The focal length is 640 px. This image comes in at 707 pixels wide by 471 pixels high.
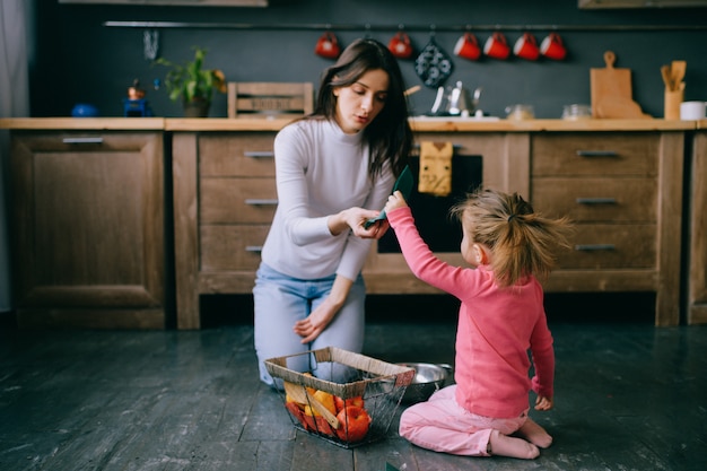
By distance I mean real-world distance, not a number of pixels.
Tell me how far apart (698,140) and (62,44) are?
9.17ft

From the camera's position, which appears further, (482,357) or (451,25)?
(451,25)

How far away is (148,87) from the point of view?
119 inches

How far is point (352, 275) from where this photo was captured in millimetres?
1851

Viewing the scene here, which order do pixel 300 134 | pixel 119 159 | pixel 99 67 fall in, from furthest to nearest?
1. pixel 99 67
2. pixel 119 159
3. pixel 300 134

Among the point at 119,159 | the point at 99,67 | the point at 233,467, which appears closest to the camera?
the point at 233,467

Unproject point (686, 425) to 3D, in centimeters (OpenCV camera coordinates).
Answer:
(78, 45, 151)

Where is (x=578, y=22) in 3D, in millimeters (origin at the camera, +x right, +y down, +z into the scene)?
(1076, -1019, 3072)

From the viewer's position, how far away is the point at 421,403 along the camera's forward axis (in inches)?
55.6

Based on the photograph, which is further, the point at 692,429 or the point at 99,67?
the point at 99,67

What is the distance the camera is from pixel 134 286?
2500 millimetres

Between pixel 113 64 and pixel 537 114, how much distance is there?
79.5 inches

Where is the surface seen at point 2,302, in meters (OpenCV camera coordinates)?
(-1.41, 0.27, 2.60)

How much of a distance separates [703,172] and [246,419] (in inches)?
79.9

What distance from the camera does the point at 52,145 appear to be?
2457mm

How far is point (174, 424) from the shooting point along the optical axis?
1521 mm

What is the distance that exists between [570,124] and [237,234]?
1.36 metres

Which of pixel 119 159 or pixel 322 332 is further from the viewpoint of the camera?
pixel 119 159

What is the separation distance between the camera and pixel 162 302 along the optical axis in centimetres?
251

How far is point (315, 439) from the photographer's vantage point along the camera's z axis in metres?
1.42

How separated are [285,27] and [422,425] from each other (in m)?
2.20

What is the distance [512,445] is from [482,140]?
147 cm

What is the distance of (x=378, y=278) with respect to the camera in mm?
2553
